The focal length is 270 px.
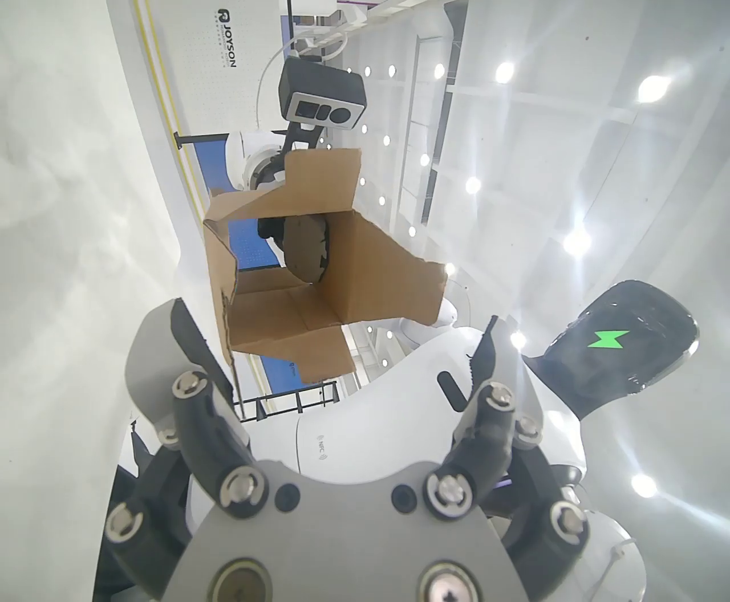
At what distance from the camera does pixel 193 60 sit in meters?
2.088

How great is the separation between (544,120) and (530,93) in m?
0.407

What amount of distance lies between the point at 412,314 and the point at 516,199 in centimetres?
464.7

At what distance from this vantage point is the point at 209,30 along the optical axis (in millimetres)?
1988

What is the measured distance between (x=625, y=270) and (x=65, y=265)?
4.728m

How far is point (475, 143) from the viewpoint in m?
4.132

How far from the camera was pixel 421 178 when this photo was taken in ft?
17.421

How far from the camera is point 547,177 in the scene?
3426 millimetres

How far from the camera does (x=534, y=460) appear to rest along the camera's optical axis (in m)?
0.066

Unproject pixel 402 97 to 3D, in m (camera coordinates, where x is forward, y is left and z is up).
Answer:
(5.035, -1.029, 3.971)

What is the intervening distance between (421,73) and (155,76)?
4399 mm

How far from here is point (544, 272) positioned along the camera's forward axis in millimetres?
3821

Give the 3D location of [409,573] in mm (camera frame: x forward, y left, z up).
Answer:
(45, -11, -47)

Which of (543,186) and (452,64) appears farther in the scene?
(452,64)

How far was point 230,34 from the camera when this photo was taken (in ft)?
6.679

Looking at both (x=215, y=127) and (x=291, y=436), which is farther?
(x=215, y=127)
